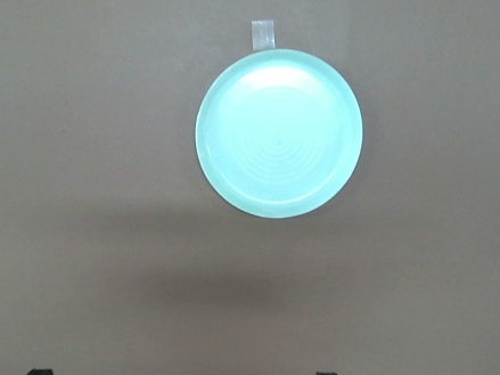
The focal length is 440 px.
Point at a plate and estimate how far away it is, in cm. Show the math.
Position in the image: (279, 119)
Edge pixels: (279, 49), (279, 217)
Apparent span = 217 − 49 = 168 px
Physical span ≈ 18.5 cm
Distance = focal length × physical span / apparent span = 440 × 18.5 / 168 = 48.5 cm
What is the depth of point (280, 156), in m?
0.50
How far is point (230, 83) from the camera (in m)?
0.48
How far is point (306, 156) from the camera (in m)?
0.50
